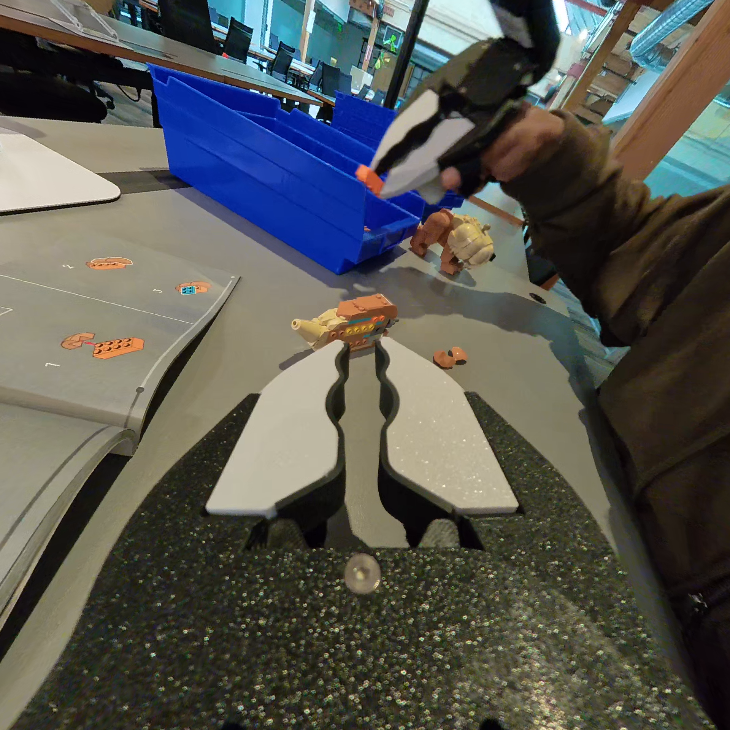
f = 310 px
Q: distance between the grey table at column 245, row 237 and point column 15, row 61?
Answer: about 167.1 cm
what is distance between point column 500, row 24 and point column 55, row 572
Answer: about 43.2 cm
Which is closest to the camera between point column 529, row 366 and point column 135, row 426?
Answer: point column 135, row 426
What's the z-distance of the grey table at column 245, row 237 from the camera?
Answer: about 34.5 cm
When you look at this photo, can you tell me which of the two, point column 27, row 122 or point column 15, row 61, is positioned farther away from the camera that took it?
Answer: point column 15, row 61
